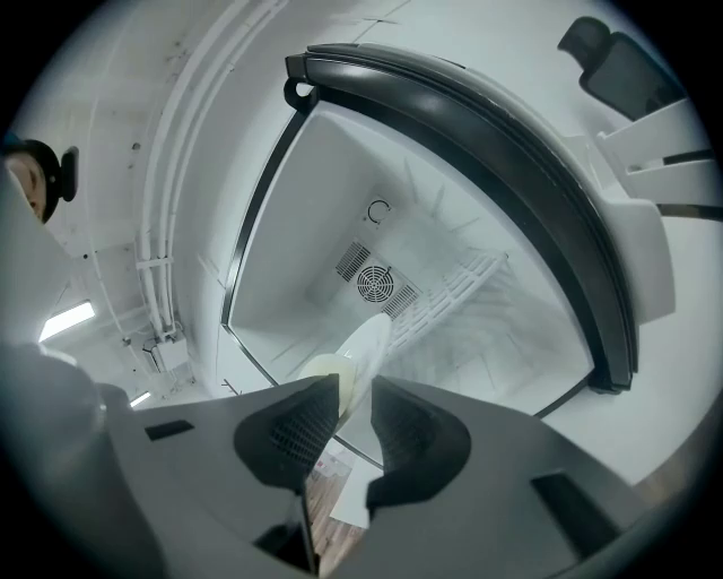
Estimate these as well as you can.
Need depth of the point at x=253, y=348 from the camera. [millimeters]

I'd estimate 279 mm.

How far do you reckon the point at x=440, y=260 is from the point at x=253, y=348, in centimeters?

Approximately 38.8 cm.

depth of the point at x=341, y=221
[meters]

Maybe 0.332 m.

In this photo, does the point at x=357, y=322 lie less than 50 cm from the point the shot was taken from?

yes

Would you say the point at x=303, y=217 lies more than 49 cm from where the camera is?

no

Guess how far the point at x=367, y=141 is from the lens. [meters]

It's roughly 0.138 m from the lens.

